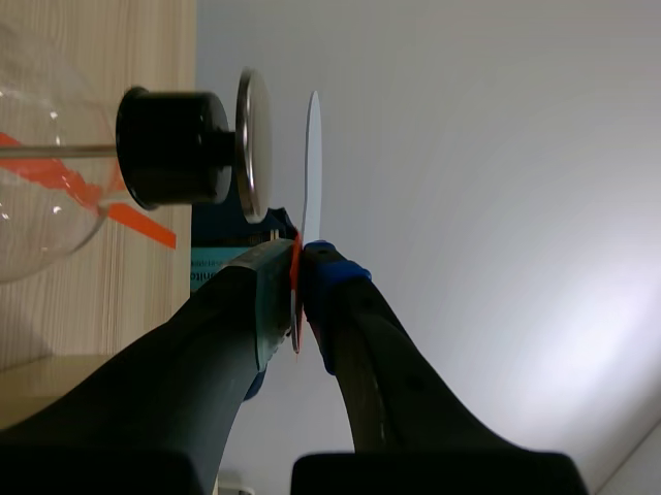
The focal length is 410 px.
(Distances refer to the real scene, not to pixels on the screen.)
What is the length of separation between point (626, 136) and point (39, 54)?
121.0cm

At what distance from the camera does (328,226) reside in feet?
3.67

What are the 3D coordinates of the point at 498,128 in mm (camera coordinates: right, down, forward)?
(399, -290, 996)

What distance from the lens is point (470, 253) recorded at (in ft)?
3.88

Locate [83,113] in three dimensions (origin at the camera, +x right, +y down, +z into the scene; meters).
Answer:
(-0.078, -0.040, 0.122)

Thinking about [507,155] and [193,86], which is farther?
[507,155]

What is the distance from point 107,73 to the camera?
1.124 feet

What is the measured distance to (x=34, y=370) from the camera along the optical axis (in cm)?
21.9

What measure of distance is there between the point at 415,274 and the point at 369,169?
0.37 metres

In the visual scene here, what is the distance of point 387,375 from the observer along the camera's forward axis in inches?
2.62

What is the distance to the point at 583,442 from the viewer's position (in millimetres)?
1785

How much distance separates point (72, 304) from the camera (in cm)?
28.6

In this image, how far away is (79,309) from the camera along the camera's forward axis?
29.3 centimetres

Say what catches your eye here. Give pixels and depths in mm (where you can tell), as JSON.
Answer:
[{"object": "paddle", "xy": [312, 155]}, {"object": "plate", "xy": [255, 144], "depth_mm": 121}]

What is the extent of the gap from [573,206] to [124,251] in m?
1.14

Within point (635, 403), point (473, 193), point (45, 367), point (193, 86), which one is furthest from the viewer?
point (635, 403)

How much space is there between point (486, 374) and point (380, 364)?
5.263ft

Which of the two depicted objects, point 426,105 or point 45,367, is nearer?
point 45,367
